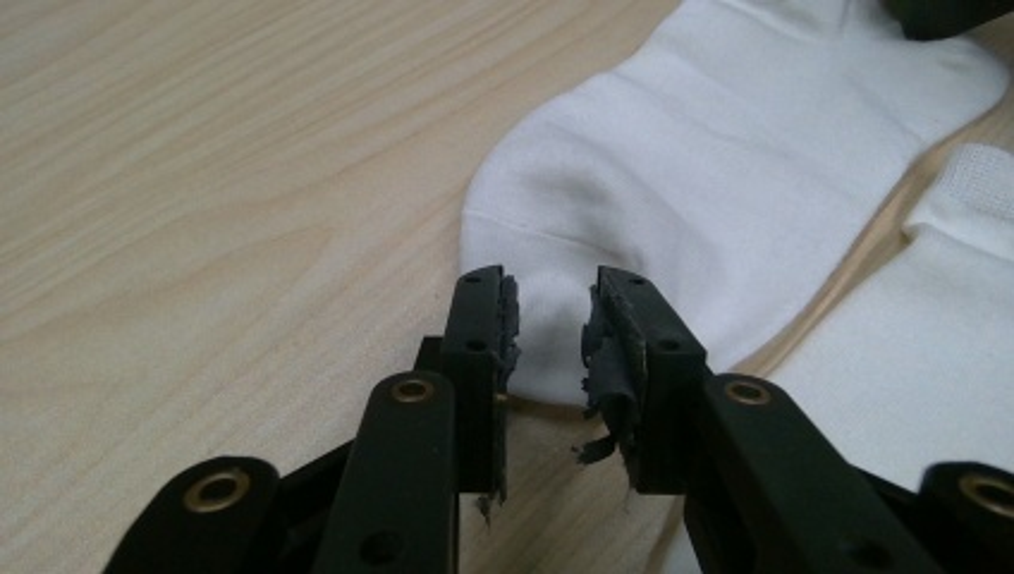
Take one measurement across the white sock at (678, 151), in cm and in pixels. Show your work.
Actual span ≈ 8.4 cm
Edges: (601, 74), (816, 289)
Span in the image = √((816 − 601)² + (289 − 74)²) = 304 px
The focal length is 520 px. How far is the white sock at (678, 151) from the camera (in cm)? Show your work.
Depth = focal length × actual span / span in the image = 520 × 8.4 / 304 = 14.4 cm
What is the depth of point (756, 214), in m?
0.134
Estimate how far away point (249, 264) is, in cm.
12.4
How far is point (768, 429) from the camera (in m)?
0.061
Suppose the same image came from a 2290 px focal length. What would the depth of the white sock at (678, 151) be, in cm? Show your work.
Depth = focal length × actual span / span in the image = 2290 × 8.4 / 304 = 63.3 cm
